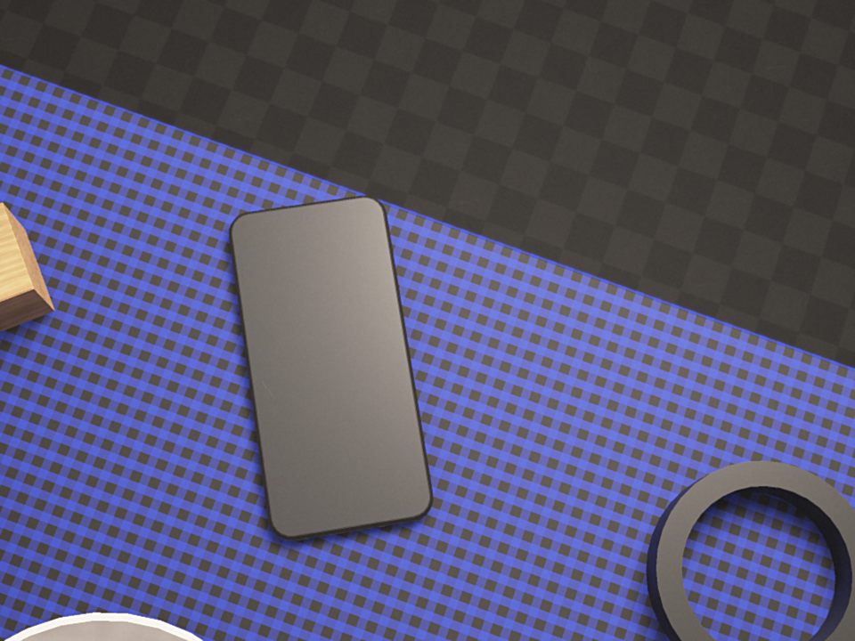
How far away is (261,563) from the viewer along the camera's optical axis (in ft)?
2.081

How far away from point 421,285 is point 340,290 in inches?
1.56

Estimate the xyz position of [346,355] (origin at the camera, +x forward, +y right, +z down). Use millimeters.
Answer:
(649, -37, 16)

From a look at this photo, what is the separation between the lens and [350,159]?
64.74 inches

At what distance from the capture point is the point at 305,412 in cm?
64.3

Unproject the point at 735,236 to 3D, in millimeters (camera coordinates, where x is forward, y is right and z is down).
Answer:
(1641, 361, -99)

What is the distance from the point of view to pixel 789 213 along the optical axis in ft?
5.414

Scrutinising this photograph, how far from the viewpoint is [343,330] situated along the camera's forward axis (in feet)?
2.139

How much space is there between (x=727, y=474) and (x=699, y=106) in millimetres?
1115

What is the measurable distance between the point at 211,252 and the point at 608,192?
103.7 cm

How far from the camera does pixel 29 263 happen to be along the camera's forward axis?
25.03 inches

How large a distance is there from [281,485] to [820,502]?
9.53 inches

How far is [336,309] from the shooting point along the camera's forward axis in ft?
2.146

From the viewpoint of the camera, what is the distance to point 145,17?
1.676m
